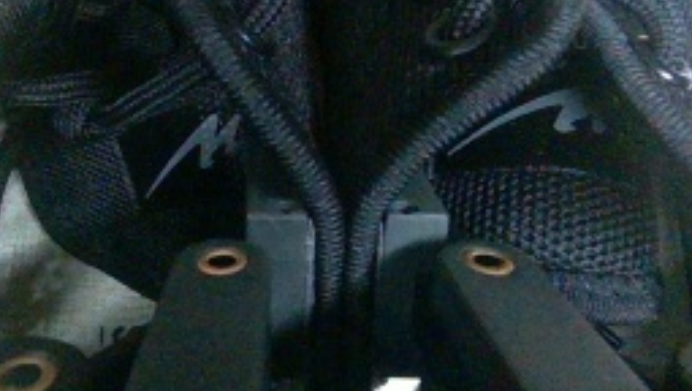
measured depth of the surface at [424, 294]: 3.1 inches
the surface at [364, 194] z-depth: 3.2 inches
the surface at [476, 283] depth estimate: 2.8 inches
